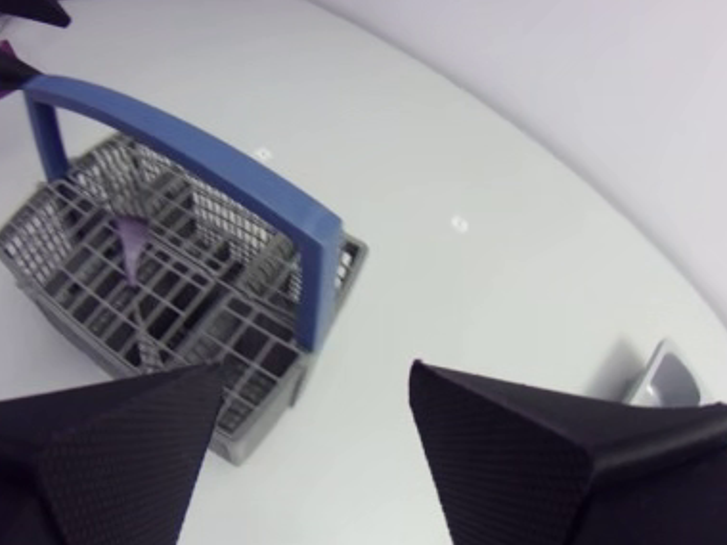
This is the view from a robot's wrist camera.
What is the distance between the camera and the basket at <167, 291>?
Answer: Somewhere near 23.4 cm.
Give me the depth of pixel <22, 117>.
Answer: 42.9 cm or so.
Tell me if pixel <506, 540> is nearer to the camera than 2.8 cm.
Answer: No.
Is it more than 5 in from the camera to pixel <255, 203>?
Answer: Yes.
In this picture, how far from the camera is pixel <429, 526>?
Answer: It's 29.3 cm away.
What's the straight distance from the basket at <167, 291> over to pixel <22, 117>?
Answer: Best guess: 45.6 cm.
